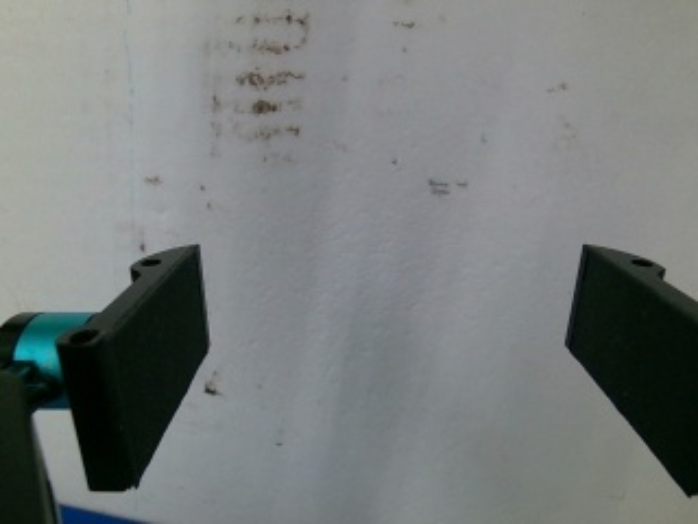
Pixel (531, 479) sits 220 mm from the camera.
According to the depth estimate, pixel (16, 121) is 214 mm from the camera.
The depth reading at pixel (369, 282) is 209 mm.
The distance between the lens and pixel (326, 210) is 205 mm.
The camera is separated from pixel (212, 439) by 237 mm.
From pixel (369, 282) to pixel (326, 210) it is 37 mm.
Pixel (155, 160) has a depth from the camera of 210 mm.
